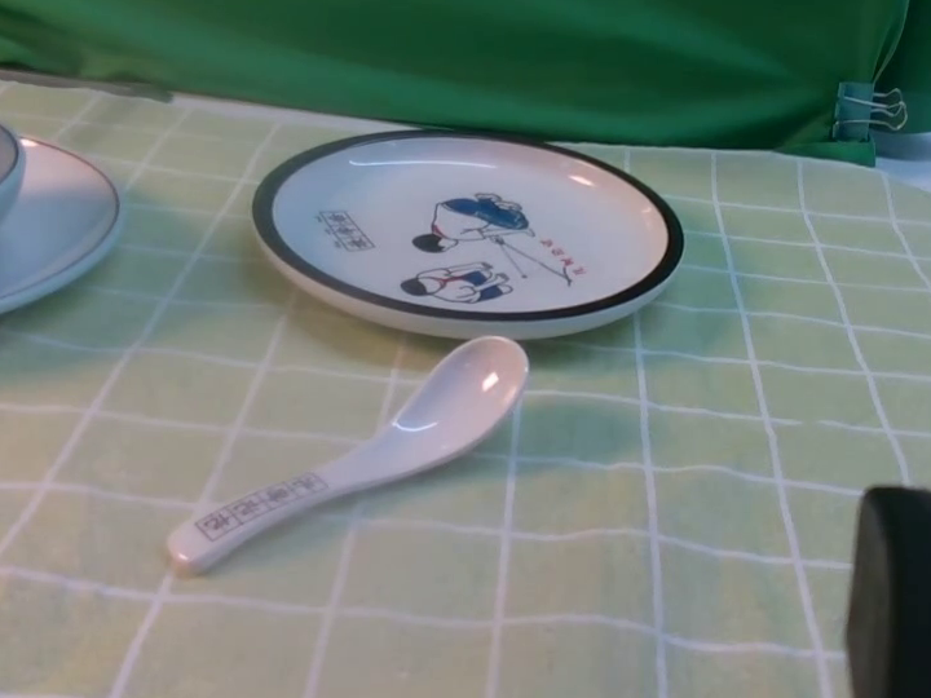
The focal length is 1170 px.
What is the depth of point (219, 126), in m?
0.611
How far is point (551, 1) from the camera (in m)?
0.630
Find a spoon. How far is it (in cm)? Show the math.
Pixel: (464, 400)
Opposite edges: (189, 574), (527, 358)
Apparent size = sqrt((527 - 189)^2 + (574 - 358)^2) = 401 px
Actual size ≈ 13.4 cm
Distance from the camera = focal length * actual size / apparent size = 1170 * 13.4 / 401 = 39.1 cm
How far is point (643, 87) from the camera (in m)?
0.654
